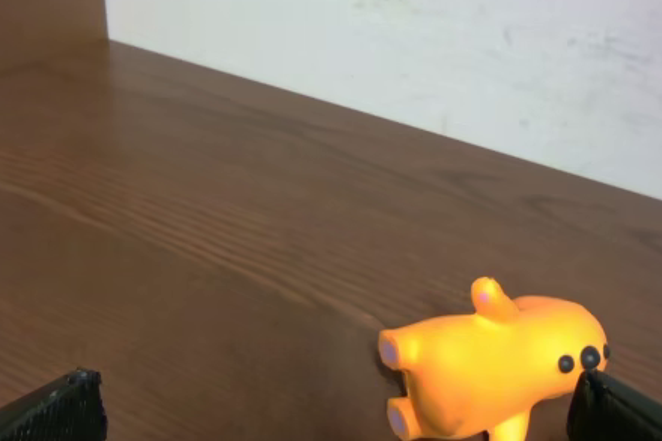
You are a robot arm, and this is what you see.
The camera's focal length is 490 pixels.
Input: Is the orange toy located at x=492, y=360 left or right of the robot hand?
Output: right
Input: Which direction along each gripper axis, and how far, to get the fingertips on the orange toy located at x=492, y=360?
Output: right: 82 mm, down: 97 mm, forward: 120 mm
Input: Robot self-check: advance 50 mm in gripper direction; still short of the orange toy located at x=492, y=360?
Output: yes
